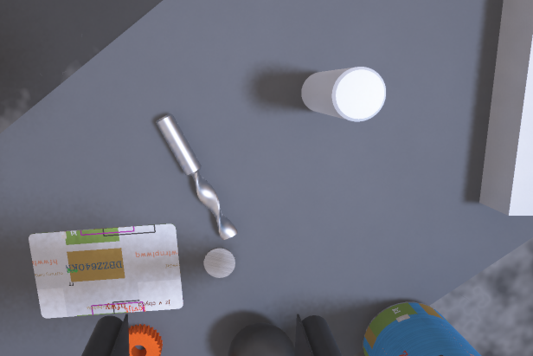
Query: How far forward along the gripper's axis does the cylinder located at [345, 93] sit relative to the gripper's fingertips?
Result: Approx. 1.6 cm.
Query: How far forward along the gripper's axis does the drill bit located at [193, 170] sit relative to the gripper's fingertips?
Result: Approx. 6.7 cm.
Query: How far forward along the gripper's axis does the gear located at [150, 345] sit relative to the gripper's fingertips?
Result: Approx. 6.6 cm.
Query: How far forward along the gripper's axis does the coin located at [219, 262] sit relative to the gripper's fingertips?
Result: Approx. 7.3 cm.
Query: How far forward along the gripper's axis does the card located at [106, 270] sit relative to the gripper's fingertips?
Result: Approx. 7.5 cm.
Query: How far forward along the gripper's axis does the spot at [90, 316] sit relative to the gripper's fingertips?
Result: Approx. 7.5 cm.
